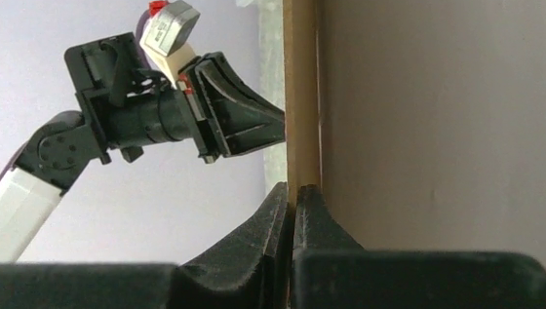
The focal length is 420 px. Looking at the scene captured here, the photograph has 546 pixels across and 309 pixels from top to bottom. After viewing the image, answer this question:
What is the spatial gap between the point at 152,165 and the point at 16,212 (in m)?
0.332

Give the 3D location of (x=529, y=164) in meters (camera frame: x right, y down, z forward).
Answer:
(0.107, 0.004, 0.167)

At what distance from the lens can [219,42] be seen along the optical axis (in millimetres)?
738

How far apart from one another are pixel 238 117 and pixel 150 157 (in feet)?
1.330

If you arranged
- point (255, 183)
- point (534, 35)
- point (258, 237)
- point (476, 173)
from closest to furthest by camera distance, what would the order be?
point (258, 237) < point (534, 35) < point (476, 173) < point (255, 183)

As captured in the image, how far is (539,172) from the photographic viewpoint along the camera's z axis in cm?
16.3

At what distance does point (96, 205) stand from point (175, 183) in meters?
0.140

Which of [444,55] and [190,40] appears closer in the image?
[444,55]

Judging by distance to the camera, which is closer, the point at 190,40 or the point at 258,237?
the point at 258,237

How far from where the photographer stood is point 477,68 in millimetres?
189

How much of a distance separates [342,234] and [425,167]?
0.164 m

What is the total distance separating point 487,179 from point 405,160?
0.071m

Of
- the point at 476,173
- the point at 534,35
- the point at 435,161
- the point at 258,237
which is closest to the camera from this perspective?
the point at 258,237

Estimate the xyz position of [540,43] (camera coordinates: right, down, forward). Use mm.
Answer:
(104, -43, 152)

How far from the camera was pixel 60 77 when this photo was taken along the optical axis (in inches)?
27.90

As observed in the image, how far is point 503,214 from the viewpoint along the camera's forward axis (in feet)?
0.605

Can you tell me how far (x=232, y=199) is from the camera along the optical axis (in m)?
0.844

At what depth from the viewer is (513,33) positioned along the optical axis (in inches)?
6.47

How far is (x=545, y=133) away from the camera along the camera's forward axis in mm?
157

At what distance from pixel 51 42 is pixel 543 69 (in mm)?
715

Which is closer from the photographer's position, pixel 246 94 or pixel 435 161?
pixel 435 161

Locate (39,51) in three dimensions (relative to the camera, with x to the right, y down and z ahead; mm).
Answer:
(-363, -162, 690)

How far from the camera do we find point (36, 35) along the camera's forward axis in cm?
68.2
